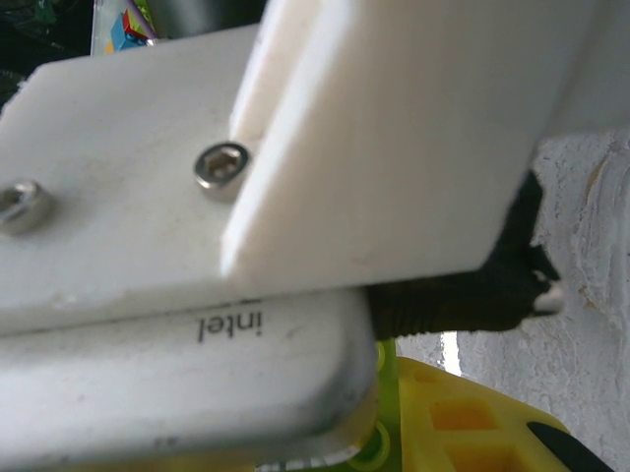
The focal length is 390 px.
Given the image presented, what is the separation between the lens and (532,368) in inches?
7.98

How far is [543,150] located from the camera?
20.9 cm

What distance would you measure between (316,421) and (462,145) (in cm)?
2.3

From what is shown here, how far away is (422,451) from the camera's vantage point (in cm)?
5.6

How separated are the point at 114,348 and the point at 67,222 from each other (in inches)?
0.49

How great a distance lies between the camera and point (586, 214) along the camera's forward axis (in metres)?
0.194

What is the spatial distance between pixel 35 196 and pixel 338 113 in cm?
2.9

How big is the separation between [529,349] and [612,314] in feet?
0.140

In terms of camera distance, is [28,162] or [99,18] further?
[99,18]

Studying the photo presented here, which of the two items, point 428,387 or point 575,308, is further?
point 575,308

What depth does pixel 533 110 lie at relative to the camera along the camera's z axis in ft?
0.090

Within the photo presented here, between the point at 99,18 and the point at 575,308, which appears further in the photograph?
the point at 99,18

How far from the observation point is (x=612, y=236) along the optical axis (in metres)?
0.186

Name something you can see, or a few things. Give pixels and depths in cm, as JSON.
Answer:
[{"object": "white housing", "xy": [296, 147], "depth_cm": 2.6}]

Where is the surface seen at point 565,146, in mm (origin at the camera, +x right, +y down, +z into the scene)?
(133, -48, 203)

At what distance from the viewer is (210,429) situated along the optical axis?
1.13 inches

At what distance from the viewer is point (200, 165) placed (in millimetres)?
34

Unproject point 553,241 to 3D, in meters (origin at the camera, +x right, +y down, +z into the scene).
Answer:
(0.126, 0.003, 0.202)
